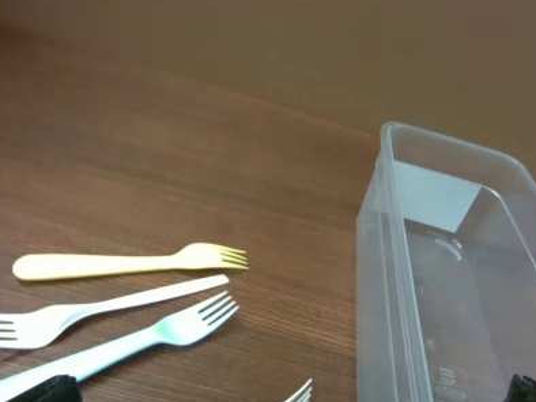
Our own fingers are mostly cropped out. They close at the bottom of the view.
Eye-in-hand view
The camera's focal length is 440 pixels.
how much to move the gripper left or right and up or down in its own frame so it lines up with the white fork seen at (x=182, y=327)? left: 7.2 cm and down: 10.4 cm
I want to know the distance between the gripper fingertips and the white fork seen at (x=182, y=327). about 20.5 cm
